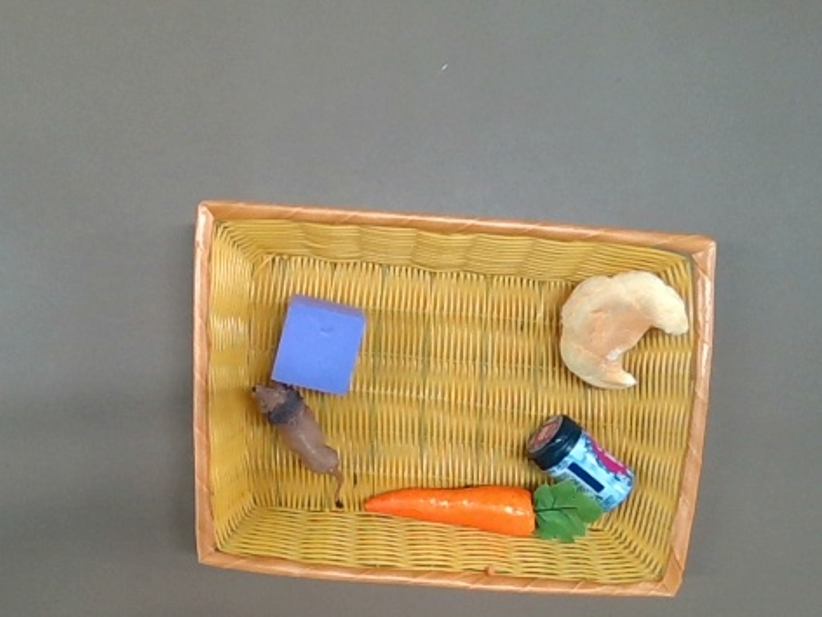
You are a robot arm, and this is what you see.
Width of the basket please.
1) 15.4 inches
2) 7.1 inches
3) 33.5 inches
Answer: 1
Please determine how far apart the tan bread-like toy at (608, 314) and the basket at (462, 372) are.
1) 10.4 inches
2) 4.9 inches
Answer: 2
